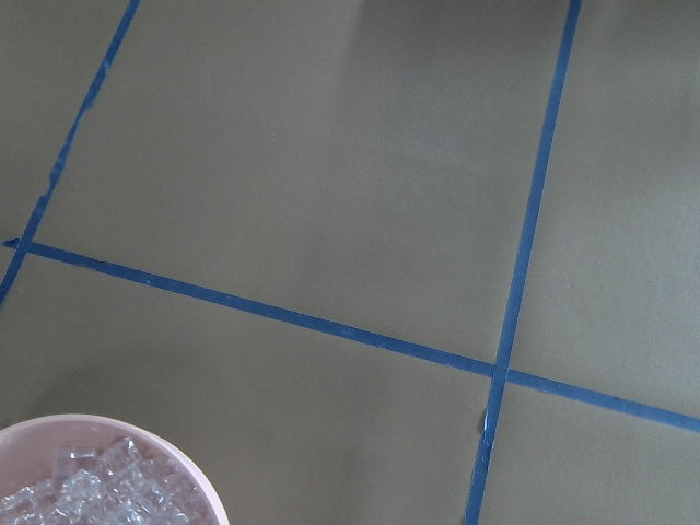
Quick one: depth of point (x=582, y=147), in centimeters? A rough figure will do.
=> 43 cm.
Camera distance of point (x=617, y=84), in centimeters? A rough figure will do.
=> 44 cm.
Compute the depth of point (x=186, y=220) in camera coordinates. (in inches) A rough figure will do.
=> 17 in.
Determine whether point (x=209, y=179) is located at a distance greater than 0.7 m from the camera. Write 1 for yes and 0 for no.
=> 0
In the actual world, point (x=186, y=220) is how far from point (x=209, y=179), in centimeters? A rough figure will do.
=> 4 cm.
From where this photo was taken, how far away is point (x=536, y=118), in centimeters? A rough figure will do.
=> 44 cm.
